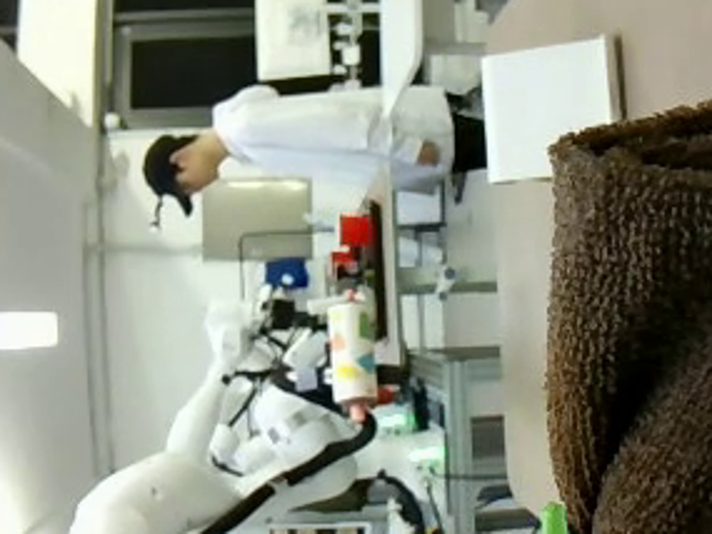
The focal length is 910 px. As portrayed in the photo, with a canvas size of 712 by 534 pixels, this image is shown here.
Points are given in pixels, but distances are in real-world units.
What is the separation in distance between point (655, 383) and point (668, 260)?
0.057 ft

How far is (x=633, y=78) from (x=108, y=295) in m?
4.93

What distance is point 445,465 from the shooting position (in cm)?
231.2

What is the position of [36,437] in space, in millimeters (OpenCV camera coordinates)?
(-1605, 838, 4321)

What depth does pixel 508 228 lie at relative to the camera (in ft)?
3.45

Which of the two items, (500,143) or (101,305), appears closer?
(500,143)

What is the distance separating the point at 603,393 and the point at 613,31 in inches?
24.38

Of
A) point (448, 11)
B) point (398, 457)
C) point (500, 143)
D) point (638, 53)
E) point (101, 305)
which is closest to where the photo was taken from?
point (638, 53)

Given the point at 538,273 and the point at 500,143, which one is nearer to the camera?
the point at 500,143

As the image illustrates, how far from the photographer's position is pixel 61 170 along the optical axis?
16.477 feet

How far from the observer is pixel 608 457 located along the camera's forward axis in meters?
0.12

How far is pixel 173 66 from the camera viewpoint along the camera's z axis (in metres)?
5.32

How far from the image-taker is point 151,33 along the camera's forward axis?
17.442 ft

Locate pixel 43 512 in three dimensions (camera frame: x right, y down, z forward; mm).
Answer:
(-1580, 1213, 4287)

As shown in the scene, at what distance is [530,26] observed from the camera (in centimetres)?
92.2

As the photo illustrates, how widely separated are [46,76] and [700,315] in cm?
545.8

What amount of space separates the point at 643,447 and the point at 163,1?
18.325 ft

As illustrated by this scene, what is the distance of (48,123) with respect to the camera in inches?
191.48

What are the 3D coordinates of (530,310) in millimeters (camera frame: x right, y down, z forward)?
(186, 46, 962)

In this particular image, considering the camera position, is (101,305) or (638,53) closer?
(638,53)

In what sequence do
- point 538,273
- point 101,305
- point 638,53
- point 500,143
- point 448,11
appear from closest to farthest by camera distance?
point 638,53, point 500,143, point 538,273, point 448,11, point 101,305

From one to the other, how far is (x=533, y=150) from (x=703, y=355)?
59.6 centimetres

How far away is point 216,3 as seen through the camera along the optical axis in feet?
17.47
